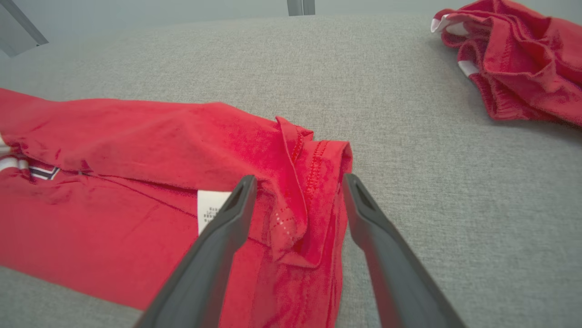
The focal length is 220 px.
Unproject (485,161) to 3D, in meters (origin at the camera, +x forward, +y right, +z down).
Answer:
(0.150, 0.135, -0.001)

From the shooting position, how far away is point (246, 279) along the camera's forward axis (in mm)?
126

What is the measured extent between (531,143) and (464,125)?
0.046 metres

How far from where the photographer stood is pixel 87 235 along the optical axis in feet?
0.485

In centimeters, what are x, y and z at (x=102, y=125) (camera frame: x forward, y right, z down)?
(20.0, -17.2, -3.4)

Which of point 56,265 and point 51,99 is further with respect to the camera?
point 51,99

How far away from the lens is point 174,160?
15.9 cm

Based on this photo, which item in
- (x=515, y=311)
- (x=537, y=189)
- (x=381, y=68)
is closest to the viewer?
(x=515, y=311)

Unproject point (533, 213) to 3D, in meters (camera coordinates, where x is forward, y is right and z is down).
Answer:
(0.129, 0.148, 0.031)

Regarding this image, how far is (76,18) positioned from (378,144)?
0.996 meters

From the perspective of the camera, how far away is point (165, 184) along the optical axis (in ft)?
0.526

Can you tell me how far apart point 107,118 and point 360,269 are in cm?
24.7

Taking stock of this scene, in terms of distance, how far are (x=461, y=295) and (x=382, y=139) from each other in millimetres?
105

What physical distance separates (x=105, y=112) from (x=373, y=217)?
25.0cm

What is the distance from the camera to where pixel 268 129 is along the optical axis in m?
0.154

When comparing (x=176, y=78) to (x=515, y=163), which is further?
(x=176, y=78)

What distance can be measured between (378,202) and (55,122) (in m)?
0.301

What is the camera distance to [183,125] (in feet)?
0.529

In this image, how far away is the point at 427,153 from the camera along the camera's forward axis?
15.8 cm

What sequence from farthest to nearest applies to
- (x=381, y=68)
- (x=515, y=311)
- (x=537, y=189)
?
(x=381, y=68) > (x=537, y=189) > (x=515, y=311)

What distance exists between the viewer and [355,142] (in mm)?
169

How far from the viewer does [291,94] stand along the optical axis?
205 millimetres
